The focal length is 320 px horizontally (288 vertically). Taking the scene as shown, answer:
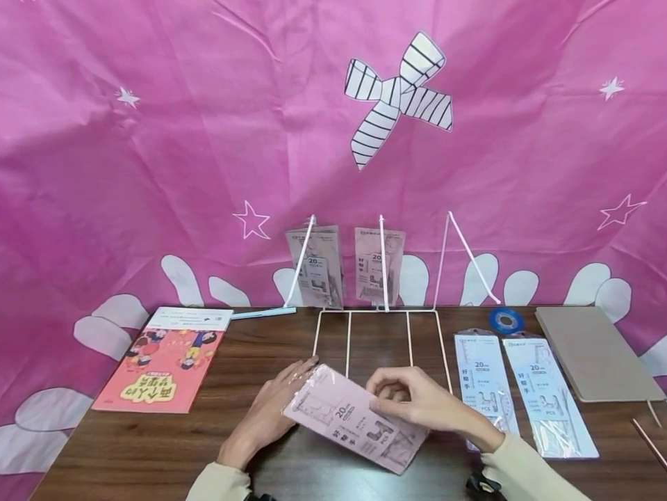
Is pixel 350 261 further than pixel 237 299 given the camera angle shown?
No

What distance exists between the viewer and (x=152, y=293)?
0.696 meters

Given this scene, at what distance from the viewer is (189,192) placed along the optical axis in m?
0.529

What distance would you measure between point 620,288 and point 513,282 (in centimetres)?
19.5

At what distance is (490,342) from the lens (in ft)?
1.955

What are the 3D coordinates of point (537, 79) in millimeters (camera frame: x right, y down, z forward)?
(253, -235, 373)

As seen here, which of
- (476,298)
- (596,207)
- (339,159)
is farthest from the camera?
(476,298)

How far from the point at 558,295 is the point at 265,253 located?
61.6 cm

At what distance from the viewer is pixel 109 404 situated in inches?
22.96

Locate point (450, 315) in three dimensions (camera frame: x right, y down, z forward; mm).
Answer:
(255, 156, 671)

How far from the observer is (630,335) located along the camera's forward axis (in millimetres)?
584

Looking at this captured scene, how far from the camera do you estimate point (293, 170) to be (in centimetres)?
45.4

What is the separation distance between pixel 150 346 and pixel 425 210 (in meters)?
0.602

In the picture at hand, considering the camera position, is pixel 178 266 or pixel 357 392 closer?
pixel 357 392

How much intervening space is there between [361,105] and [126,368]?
64.8 centimetres

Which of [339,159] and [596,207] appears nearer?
[339,159]

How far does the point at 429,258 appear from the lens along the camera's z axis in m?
0.607

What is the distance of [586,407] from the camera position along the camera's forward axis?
49.4cm

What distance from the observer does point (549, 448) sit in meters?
0.460

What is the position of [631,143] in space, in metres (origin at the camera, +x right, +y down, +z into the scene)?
(0.416, -0.165, 0.405)

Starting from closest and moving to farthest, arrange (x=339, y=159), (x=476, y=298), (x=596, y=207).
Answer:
(x=339, y=159) < (x=596, y=207) < (x=476, y=298)

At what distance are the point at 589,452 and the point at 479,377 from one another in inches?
7.21

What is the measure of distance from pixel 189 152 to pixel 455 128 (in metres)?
0.369
